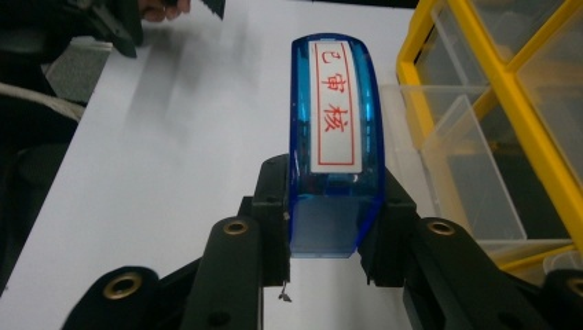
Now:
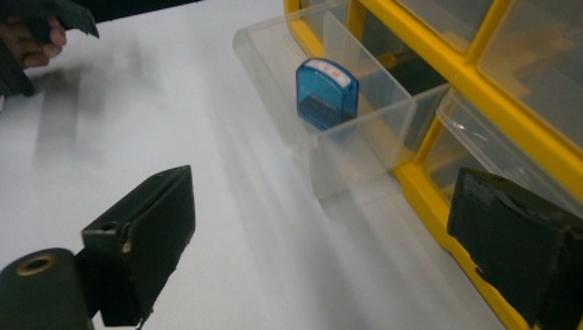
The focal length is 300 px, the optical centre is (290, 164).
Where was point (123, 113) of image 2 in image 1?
[216, 97]
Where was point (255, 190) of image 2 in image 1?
hidden
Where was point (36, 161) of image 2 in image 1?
[129, 117]
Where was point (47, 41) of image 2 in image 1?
[172, 4]
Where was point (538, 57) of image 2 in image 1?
out of view
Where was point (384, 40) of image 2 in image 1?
[509, 143]
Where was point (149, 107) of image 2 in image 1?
[241, 100]
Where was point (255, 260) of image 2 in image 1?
[301, 298]
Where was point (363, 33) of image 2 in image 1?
[485, 118]
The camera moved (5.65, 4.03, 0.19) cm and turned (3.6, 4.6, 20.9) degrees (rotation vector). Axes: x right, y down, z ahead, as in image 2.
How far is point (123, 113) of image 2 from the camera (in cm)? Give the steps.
In image 1: (216, 97)
Lens distortion: small
Corrected for the turn = (216, 97) rotated by (-3.6, -4.6, -20.9) degrees = (175, 150)
Disparity in x = 175 - 123 = 52 px
Pixels from centre = 175 - 290 = -115 px
Depth = (focal length * move right - pixels from centre * move ahead) / disparity = (300 * 5.65 - (-115) * 0.19) / 52 = (1695 - (-21.85)) / 52 = 1716.85 / 52 = 33.0 cm
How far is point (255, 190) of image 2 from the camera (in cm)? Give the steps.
In image 1: hidden, so can't triangulate
Depth by eye: about 26.0 cm
